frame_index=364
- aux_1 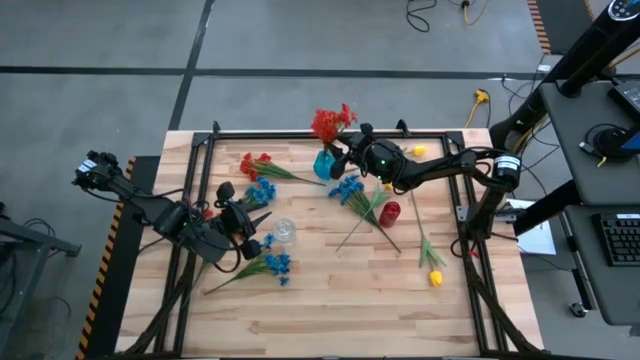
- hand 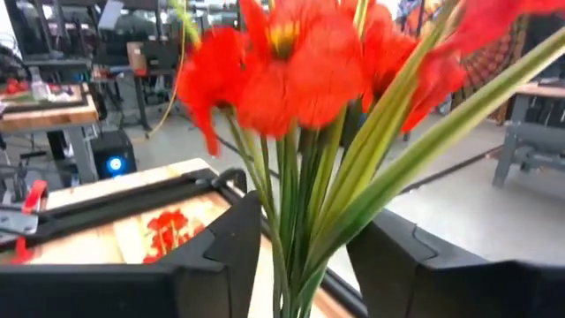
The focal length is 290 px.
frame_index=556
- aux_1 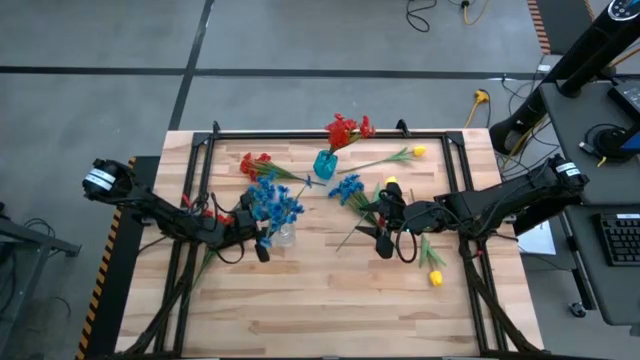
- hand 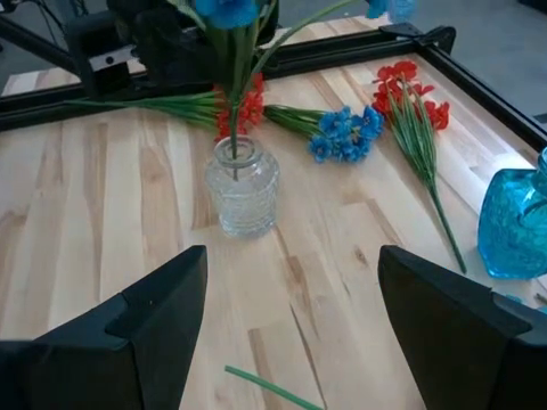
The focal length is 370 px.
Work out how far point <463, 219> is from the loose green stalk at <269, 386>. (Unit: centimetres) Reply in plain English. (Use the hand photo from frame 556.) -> It comes to 26.6 centimetres.
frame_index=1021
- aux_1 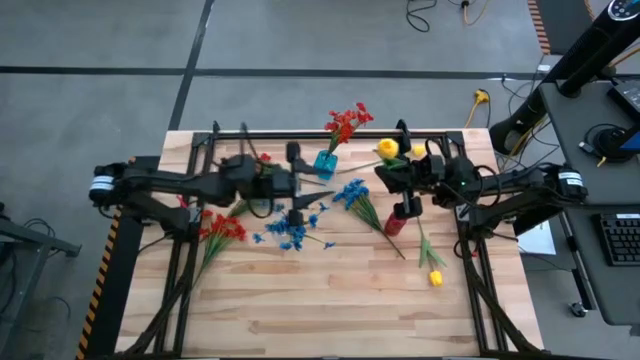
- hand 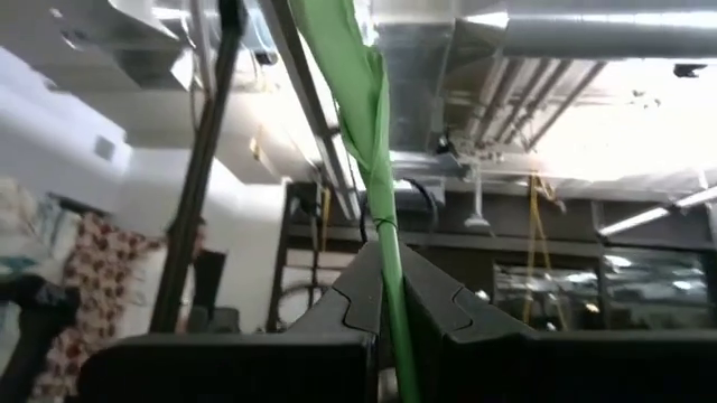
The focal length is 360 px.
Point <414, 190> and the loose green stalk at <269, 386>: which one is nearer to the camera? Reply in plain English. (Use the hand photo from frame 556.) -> the loose green stalk at <269, 386>
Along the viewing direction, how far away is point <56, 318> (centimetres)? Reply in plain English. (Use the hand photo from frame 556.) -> It's 34.3 centimetres away.
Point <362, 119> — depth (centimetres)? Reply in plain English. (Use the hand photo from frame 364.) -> Depth: 8.0 centimetres.
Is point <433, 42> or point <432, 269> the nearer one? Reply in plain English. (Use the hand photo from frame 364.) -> Point <432, 269> is in front.
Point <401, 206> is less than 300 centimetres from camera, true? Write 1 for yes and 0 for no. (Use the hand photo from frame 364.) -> 1
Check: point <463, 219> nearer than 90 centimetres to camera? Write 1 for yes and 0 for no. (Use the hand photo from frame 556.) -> 1
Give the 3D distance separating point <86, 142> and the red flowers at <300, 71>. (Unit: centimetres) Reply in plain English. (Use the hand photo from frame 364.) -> Approximately 166.9 centimetres.
